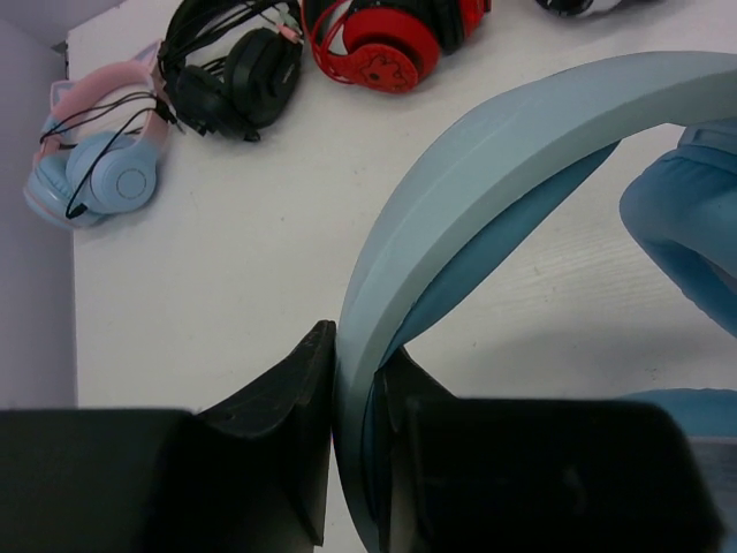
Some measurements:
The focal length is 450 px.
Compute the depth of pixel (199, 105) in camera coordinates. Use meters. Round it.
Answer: 0.43 m
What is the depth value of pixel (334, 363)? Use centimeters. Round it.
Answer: 12 cm
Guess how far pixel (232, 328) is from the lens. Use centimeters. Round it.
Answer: 45 cm
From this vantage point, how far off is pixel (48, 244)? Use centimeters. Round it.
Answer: 54 cm
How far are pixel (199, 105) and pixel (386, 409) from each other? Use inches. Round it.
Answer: 17 in
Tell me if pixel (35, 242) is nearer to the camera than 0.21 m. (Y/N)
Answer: N
